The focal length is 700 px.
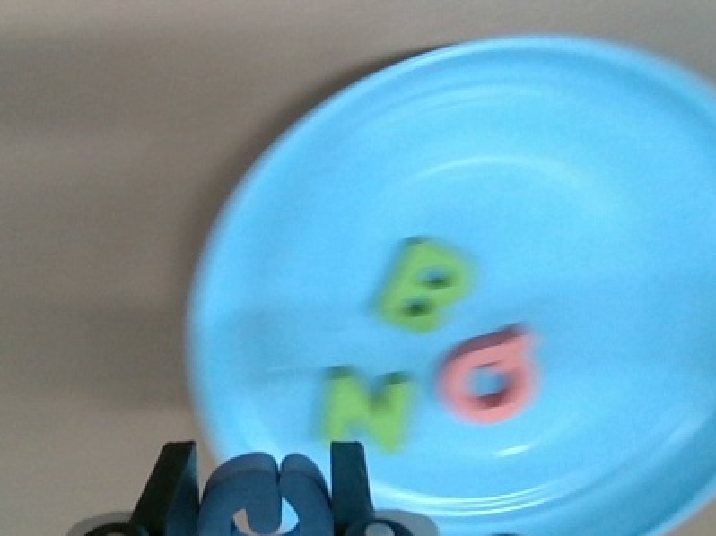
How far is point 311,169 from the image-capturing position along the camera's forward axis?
21.7cm

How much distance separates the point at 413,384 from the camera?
25.5cm

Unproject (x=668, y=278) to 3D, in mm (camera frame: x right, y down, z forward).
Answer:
(107, 3, 247)

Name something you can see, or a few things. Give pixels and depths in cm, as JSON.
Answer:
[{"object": "blue plate", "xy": [627, 187], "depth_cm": 23.3}]

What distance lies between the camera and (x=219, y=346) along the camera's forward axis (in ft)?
0.740

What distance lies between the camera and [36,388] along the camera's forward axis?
0.819 feet

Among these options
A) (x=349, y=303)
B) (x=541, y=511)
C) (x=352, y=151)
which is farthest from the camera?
(x=541, y=511)

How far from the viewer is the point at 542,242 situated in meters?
0.240

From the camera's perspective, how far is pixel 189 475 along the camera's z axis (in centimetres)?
15.0

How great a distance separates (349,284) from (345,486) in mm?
106

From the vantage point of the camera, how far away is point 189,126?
8.62 inches

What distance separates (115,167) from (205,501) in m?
0.119

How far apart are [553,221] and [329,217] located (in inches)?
2.97

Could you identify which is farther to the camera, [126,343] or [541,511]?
[541,511]

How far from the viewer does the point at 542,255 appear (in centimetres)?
24.1

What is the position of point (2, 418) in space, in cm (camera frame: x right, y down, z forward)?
(-13.3, 5.6, 25.3)

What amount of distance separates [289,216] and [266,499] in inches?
3.90

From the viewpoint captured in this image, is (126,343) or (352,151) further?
(126,343)
